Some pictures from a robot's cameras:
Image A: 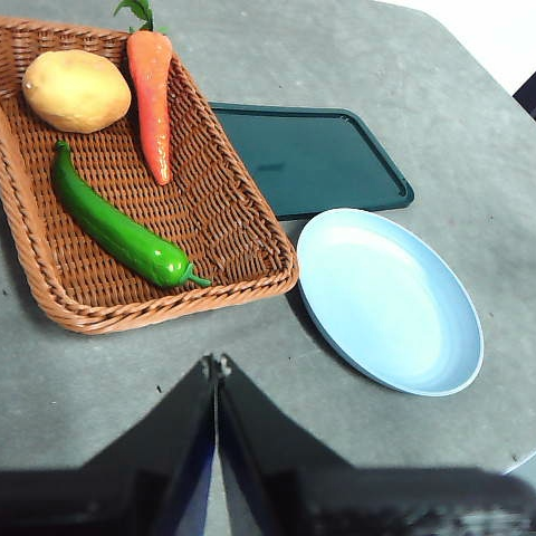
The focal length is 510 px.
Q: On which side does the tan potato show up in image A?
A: left
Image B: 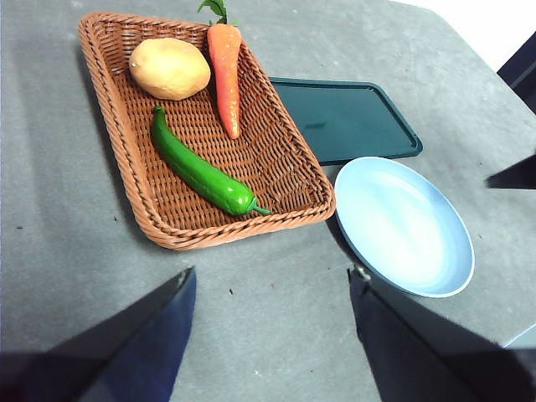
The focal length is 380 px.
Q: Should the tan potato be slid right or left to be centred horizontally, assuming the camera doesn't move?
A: right
